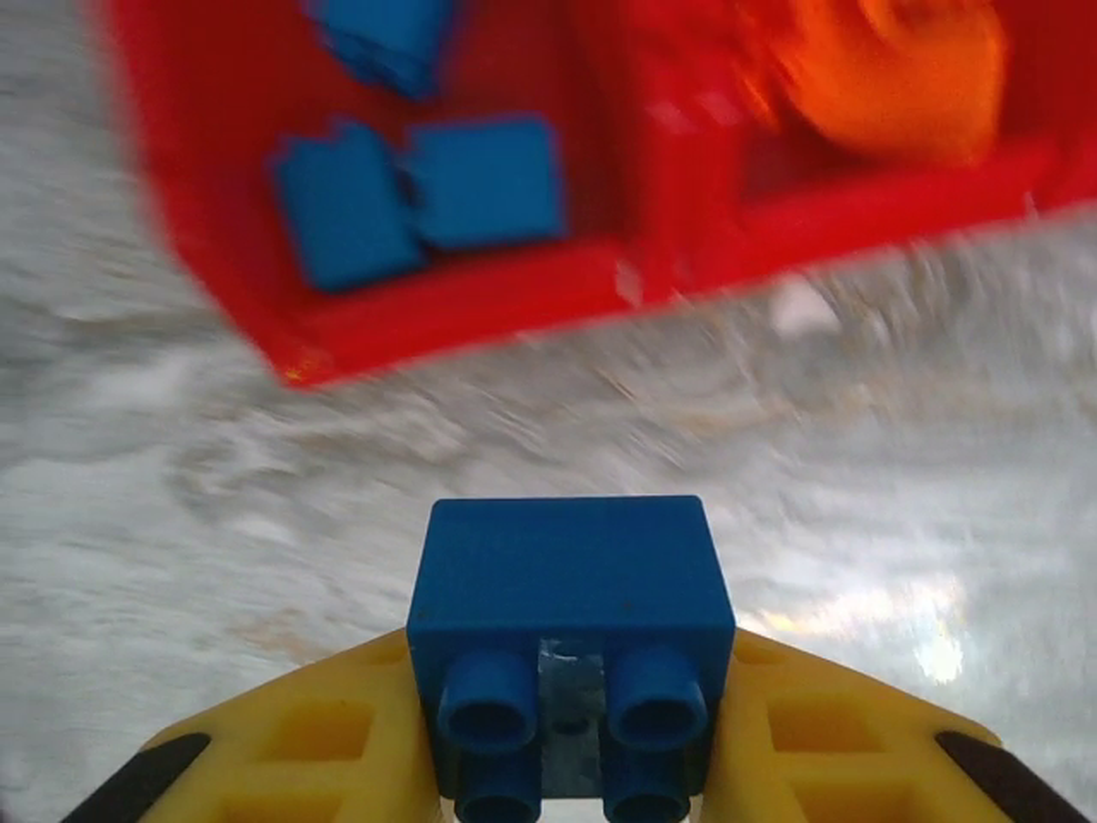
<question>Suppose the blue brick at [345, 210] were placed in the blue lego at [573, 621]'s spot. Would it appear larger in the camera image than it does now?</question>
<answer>yes</answer>
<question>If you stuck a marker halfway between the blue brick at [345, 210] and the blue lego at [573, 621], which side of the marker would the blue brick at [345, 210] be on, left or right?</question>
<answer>left</answer>
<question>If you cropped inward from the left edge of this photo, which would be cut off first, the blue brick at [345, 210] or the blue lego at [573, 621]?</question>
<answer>the blue brick</answer>
